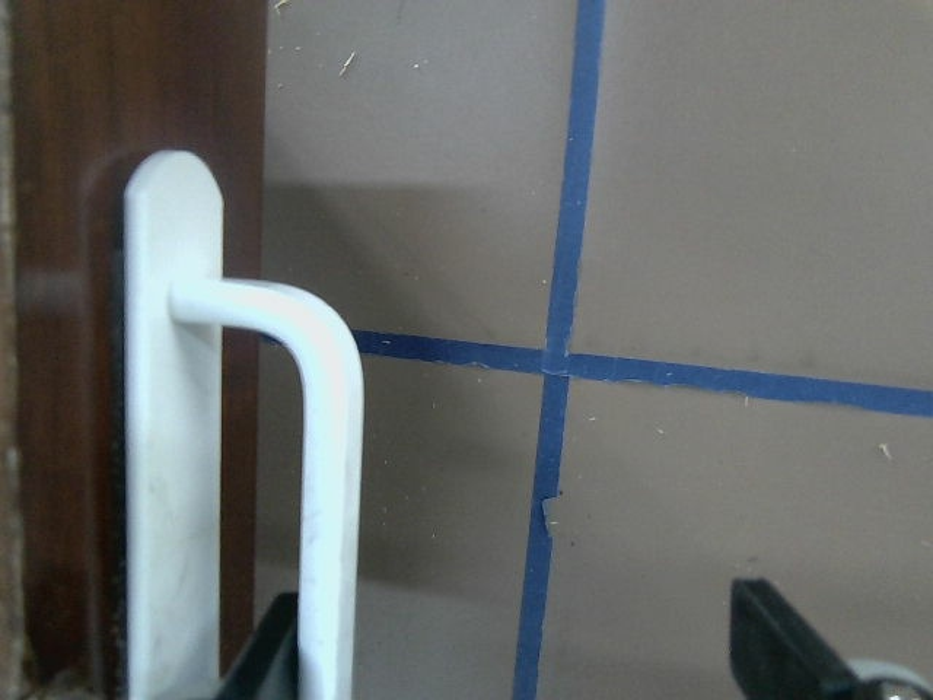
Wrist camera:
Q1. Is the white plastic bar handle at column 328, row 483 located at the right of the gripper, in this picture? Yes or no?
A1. no

